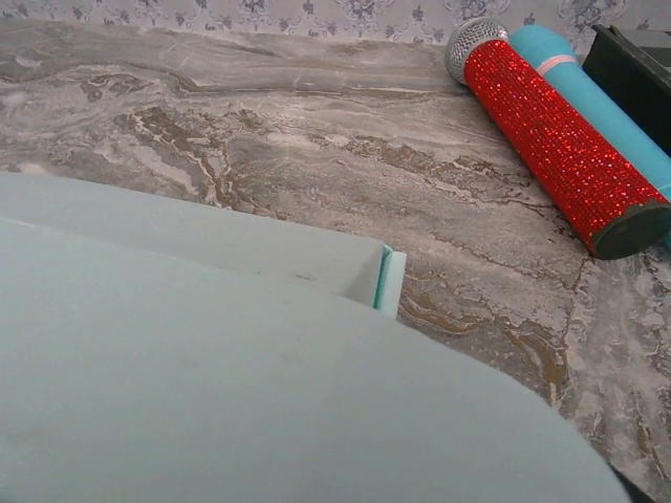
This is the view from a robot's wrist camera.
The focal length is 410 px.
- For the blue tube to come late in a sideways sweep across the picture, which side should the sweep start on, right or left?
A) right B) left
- B)
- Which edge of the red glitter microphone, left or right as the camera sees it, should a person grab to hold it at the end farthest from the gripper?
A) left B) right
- B)
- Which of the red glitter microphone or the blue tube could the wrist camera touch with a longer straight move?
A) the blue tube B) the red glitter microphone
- A)
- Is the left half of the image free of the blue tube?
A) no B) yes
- B)
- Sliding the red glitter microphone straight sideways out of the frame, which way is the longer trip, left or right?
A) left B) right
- A)
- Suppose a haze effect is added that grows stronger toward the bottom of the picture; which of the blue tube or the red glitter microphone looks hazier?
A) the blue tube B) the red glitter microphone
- B)
